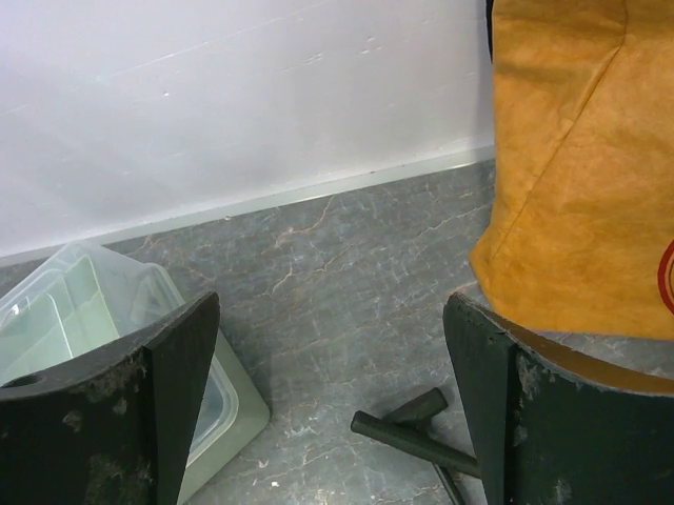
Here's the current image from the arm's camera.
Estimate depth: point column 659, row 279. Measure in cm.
About 34.0 cm

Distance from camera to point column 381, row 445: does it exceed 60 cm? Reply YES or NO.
NO

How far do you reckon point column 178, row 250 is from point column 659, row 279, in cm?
About 57.9 cm

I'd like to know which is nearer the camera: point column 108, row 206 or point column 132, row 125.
Point column 132, row 125

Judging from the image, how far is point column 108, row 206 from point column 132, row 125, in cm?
About 18.8 cm

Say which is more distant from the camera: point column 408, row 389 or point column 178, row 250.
Point column 178, row 250

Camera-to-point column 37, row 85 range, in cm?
About 44.5 cm

